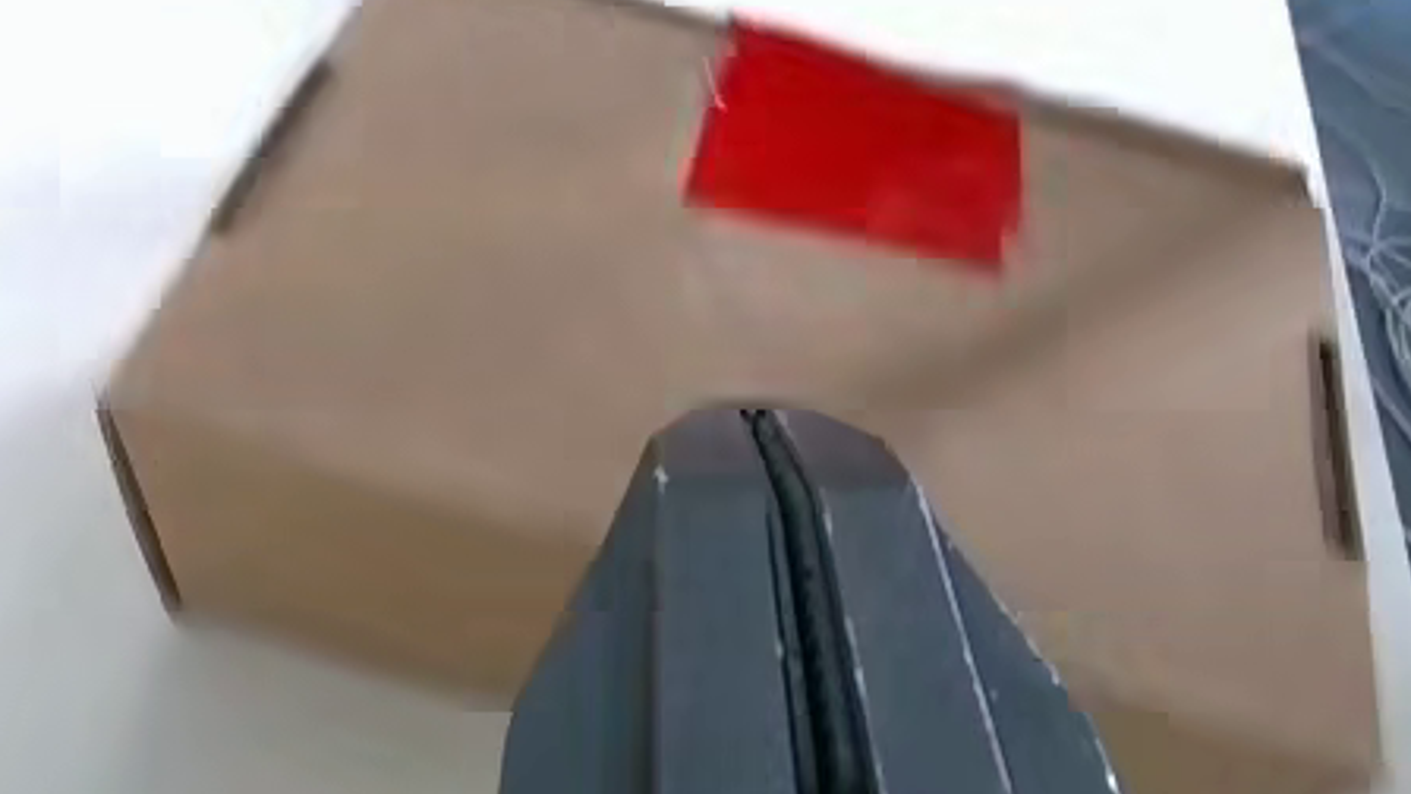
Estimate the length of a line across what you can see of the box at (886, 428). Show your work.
Real span ~ 14.6 cm
Opposite edges: (199, 245), (1358, 555)
Span in the image = sqrt((1358 - 199)**2 + (555 - 245)**2) = 1200 px
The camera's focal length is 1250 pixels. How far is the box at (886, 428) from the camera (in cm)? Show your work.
Distance = focal length * real span / span in the image = 1250 * 14.6 / 1200 = 15.2 cm
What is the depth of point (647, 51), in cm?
18.5
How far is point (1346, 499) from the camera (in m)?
0.151
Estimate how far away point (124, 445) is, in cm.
14.9
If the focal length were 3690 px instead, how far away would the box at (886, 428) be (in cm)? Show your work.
Distance = focal length * real span / span in the image = 3690 * 14.6 / 1200 = 44.9 cm
